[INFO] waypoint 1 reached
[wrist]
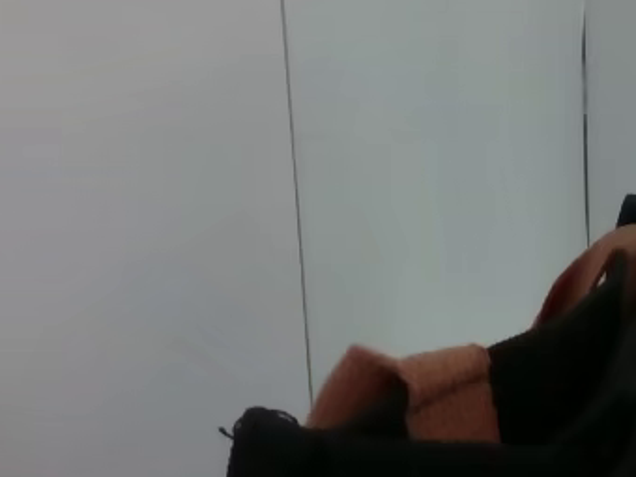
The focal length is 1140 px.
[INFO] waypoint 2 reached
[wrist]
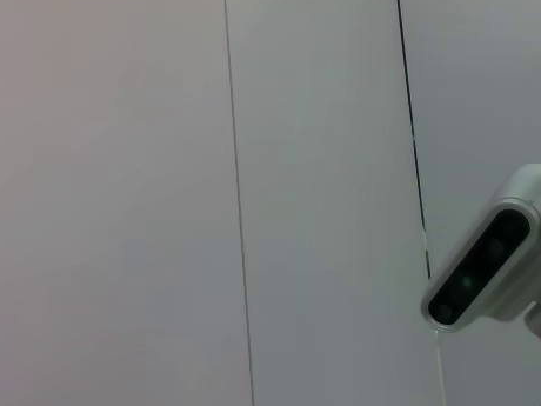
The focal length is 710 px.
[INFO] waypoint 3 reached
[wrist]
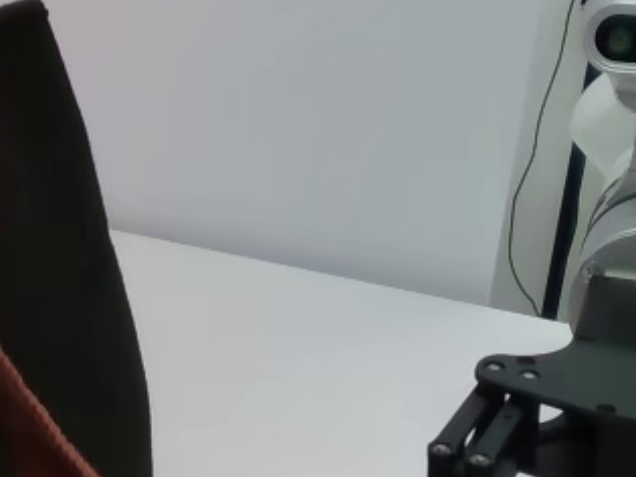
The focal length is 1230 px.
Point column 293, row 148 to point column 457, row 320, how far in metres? approx. 0.186 m
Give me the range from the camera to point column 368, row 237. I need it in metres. approx. 0.971 m
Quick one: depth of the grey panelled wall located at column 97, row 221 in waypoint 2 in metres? approx. 0.495 m
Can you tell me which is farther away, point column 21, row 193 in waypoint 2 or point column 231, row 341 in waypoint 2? point column 231, row 341 in waypoint 2
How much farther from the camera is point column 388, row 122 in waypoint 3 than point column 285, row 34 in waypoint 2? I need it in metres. 0.196 m
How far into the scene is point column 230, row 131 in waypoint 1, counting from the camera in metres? approx. 0.585 m
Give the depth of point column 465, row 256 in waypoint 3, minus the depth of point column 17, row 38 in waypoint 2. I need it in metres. 0.498 m
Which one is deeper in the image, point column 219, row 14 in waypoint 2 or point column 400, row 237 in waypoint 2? point column 400, row 237 in waypoint 2
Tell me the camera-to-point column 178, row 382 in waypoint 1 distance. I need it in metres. approx. 0.568 m
